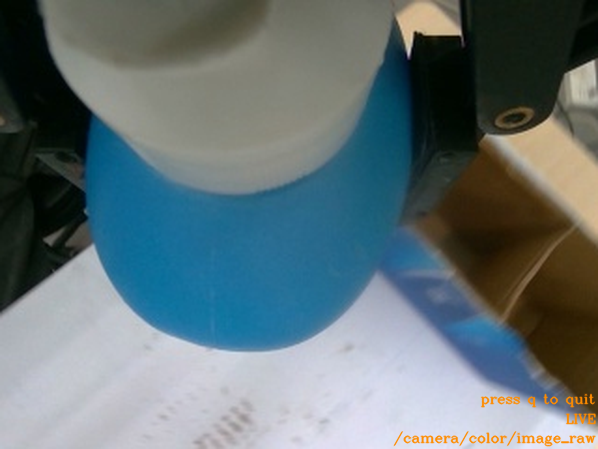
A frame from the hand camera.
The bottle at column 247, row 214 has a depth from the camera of 8.3 cm.
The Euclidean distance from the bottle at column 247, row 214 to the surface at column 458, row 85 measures 5.4 cm.
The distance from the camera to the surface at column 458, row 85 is 8.7 cm.
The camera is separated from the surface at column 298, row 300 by 9.2 cm.
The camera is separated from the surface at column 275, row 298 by 9.1 cm.
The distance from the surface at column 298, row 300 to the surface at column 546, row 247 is 26.5 cm.
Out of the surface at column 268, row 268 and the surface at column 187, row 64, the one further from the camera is the surface at column 268, row 268.
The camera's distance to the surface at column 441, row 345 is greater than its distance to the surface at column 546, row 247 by 13.8 cm.
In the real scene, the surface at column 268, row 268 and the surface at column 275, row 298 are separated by 0.8 cm, point to point.
